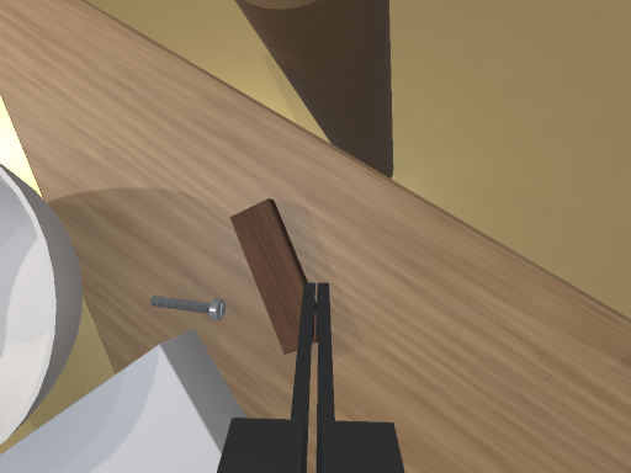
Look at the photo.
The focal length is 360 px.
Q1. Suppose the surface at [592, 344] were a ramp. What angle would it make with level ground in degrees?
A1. 0°

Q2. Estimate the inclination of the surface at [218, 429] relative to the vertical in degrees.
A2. 0°

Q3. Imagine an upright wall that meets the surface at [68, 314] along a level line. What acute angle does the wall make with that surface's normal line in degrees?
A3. 65°

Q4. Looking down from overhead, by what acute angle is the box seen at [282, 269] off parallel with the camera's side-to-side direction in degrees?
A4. 67°

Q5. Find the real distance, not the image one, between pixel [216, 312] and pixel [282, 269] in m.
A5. 0.04 metres

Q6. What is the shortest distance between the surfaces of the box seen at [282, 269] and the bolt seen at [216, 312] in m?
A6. 0.02 metres

